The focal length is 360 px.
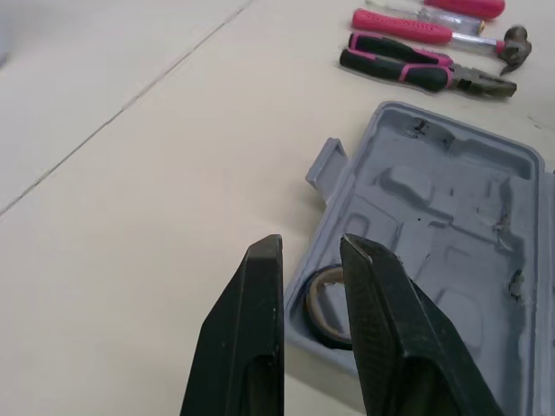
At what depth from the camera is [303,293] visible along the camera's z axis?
0.182 metres

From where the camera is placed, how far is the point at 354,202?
226 millimetres

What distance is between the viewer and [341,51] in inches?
14.08

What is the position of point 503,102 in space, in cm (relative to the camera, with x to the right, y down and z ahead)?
(20.9, -9.8, 32.3)

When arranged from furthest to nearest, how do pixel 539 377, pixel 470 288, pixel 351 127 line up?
pixel 351 127
pixel 470 288
pixel 539 377

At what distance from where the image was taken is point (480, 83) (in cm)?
31.3

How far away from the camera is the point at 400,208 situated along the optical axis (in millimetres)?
223

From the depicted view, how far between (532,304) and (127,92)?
0.319 metres

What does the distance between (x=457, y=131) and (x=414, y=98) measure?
2.93 inches

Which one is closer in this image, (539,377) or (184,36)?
(539,377)

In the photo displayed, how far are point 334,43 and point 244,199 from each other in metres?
0.227

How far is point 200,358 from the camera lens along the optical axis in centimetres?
6.2

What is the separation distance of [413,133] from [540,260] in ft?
0.398

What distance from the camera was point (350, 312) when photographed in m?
0.084

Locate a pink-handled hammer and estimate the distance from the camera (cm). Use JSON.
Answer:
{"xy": [406, 29], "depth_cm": 36.6}

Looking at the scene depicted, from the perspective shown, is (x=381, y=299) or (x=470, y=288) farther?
(x=470, y=288)

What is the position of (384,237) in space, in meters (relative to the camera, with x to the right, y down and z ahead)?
(0.064, 0.018, 0.212)

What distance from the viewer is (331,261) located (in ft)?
0.652
